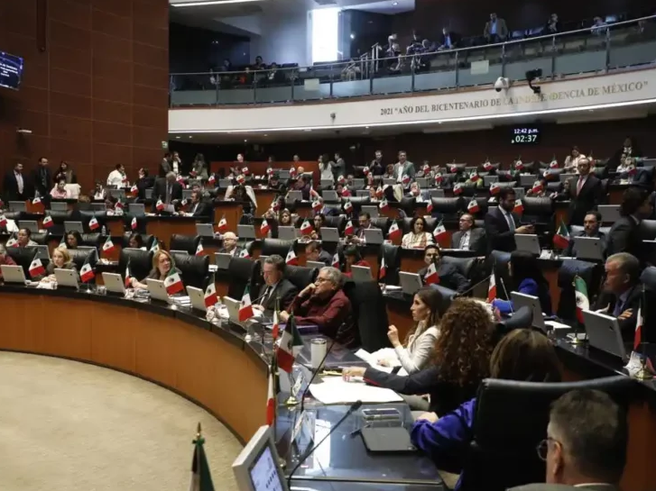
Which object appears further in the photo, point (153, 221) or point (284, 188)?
point (284, 188)

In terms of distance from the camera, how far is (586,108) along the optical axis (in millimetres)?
13231

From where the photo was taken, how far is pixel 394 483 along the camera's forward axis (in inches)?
81.7

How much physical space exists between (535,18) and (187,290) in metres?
14.7

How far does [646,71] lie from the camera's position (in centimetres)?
1202

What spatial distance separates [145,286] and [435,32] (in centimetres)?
1513

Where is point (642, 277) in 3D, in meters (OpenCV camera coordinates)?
(1.65, 0.17, 3.53)

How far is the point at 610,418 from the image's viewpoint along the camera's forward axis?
4.72 feet

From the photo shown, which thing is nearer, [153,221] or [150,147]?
[153,221]

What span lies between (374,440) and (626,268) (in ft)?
6.49

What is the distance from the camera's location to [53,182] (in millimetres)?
14228

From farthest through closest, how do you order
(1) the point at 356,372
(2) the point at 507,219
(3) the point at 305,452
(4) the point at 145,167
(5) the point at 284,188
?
(4) the point at 145,167
(5) the point at 284,188
(2) the point at 507,219
(1) the point at 356,372
(3) the point at 305,452

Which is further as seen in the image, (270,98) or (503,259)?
(270,98)

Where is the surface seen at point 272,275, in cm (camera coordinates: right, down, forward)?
(-44, 24, 538)

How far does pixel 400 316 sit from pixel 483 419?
12.1 ft

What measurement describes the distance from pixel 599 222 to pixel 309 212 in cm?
581

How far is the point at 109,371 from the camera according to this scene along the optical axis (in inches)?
254

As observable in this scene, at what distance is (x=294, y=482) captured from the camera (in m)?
2.07

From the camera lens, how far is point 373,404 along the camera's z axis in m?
2.82

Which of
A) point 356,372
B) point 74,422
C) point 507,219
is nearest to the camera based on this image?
point 356,372

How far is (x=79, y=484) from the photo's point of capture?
3877mm

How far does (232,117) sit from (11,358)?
12.2m

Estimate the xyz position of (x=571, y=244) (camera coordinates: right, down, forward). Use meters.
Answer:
(2.57, -0.01, 7.09)
